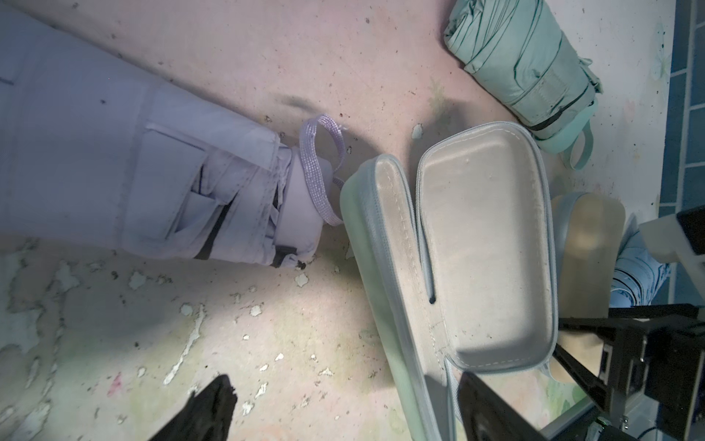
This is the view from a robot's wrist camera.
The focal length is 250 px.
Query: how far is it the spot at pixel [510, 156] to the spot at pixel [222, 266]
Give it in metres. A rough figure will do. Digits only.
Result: 0.20
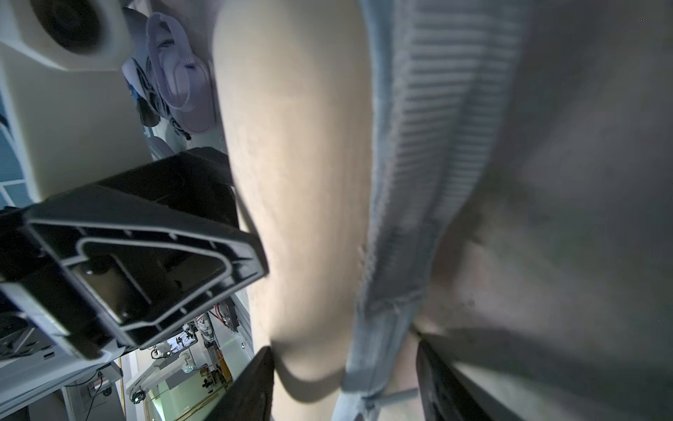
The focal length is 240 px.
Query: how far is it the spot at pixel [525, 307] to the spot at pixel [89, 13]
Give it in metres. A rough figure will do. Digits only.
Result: 0.17
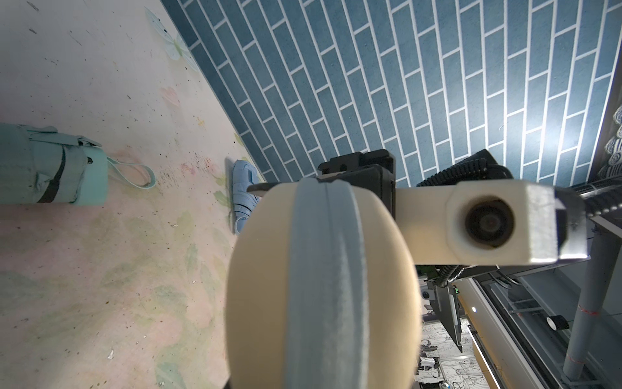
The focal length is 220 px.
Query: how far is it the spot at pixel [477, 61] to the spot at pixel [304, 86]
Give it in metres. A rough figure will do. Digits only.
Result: 0.40
